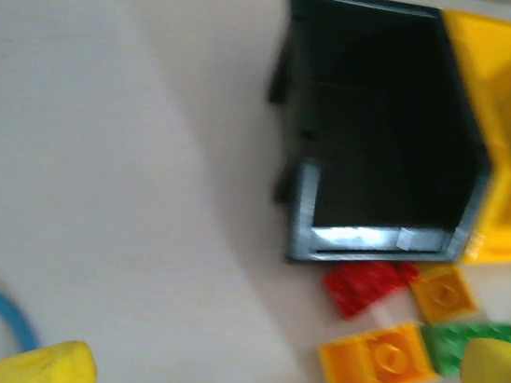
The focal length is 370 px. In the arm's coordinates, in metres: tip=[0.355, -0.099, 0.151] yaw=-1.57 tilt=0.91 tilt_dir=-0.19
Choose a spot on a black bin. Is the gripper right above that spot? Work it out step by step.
Black bin: pixel (381, 141)
Where the gripper would land: (222, 379)
Error right in the image ≈ 0.121 m
Error up in the image ≈ 0.182 m
Image right, in the arm's axes = (cos(yaw), sin(yaw)) = (cos(-1.57), sin(-1.57)) = (0.001, -1.000)
Image up, in the arm's axes = (-sin(yaw), cos(yaw)) = (1.000, 0.001)
Move = error right × image right + error up × image up = 0.121 × (0.001, -1.000) + 0.182 × (1.000, 0.001) = (0.182, -0.121) m
Target = tip + move = (0.355, -0.099) + (0.182, -0.121) = (0.537, -0.220) m
Length of the move = √(0.182² + (-0.121)²) = 0.219 m
Lined up (within 0.02 m)? 0.219 ≥ 0.02, so no
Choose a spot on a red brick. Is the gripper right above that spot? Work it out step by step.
Red brick: pixel (364, 283)
Where the gripper would land: (222, 379)
Error right in the image ≈ 0.085 m
Error up in the image ≈ 0.056 m
Image right, in the arm's axes = (cos(yaw), sin(yaw)) = (cos(-1.57), sin(-1.57)) = (0.001, -1.000)
Image up, in the arm's axes = (-sin(yaw), cos(yaw)) = (1.000, 0.001)
Move = error right × image right + error up × image up = 0.085 × (0.001, -1.000) + 0.056 × (1.000, 0.001) = (0.056, -0.085) m
Target = tip + move = (0.355, -0.099) + (0.056, -0.085) = (0.411, -0.184) m
Length of the move = √(0.056² + (-0.085)²) = 0.102 m
Lined up (within 0.02 m)? 0.102 ≥ 0.02, so no
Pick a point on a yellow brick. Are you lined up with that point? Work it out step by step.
Yellow brick: pixel (377, 362)
Where the gripper would land: (222, 379)
Error right in the image ≈ 0.078 m
Error up in the image ≈ 0.007 m
Image right, in the arm's axes = (cos(yaw), sin(yaw)) = (cos(-1.57), sin(-1.57)) = (0.001, -1.000)
Image up, in the arm's axes = (-sin(yaw), cos(yaw)) = (1.000, 0.001)
Move = error right × image right + error up × image up = 0.078 × (0.001, -1.000) + 0.007 × (1.000, 0.001) = (0.007, -0.078) m
Target = tip + move = (0.355, -0.099) + (0.007, -0.078) = (0.362, -0.177) m
Length of the move = √(0.007² + (-0.078)²) = 0.078 m
Lined up (within 0.02 m)? 0.078 ≥ 0.02, so no
